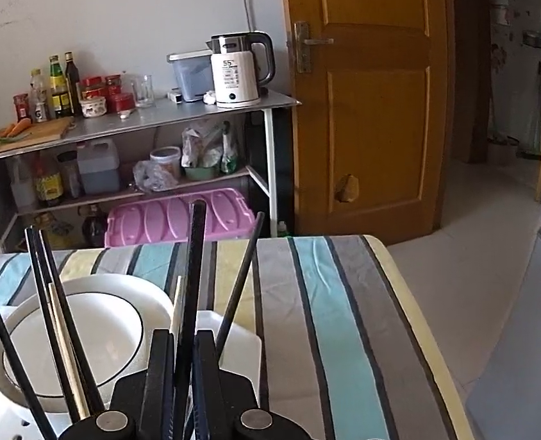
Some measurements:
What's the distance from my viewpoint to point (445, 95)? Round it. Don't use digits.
One hundred sixty-one centimetres
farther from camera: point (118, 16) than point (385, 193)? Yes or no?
No
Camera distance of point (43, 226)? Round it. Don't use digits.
One hundred forty-five centimetres
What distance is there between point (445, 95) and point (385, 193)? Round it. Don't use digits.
Fifty-four centimetres
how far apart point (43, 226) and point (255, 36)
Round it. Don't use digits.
One hundred thirteen centimetres
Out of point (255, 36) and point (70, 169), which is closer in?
Point (255, 36)
